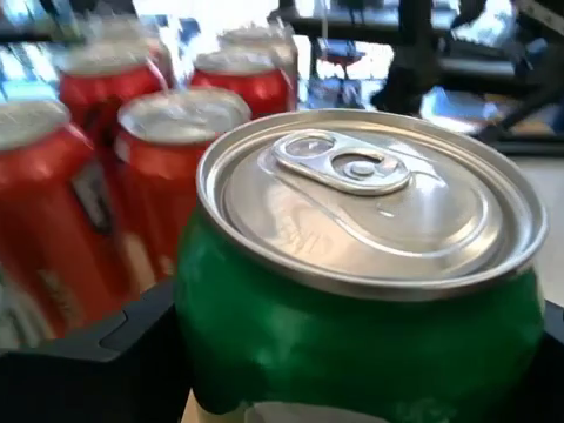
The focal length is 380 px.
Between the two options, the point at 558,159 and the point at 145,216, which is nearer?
the point at 145,216

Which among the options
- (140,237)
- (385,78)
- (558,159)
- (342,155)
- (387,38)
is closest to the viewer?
(342,155)

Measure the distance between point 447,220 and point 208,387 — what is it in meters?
0.054

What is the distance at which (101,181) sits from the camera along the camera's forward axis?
0.181m

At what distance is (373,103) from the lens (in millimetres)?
645

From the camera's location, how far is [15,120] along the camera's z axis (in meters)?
0.164

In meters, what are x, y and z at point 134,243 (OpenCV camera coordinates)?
(-0.077, 0.017, 0.196)

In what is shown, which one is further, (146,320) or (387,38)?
(387,38)

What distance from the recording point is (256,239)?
6.5 centimetres

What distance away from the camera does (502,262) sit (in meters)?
0.063

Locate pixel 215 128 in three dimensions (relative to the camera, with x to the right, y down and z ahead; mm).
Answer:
(-28, -35, 162)

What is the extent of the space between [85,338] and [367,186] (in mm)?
57

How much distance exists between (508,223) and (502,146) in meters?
0.736

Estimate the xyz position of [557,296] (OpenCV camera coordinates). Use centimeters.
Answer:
(32.0, 9.9, 44.3)

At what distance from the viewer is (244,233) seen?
66 mm

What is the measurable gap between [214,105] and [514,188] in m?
0.137

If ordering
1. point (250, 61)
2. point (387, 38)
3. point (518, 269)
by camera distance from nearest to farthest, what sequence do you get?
point (518, 269) → point (250, 61) → point (387, 38)

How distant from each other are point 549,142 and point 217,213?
82.7 cm

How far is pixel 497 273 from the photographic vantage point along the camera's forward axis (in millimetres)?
59

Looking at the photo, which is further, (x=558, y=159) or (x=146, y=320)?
(x=558, y=159)

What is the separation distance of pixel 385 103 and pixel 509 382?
611 millimetres

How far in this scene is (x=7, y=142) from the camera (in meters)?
0.151

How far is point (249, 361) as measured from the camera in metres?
0.062
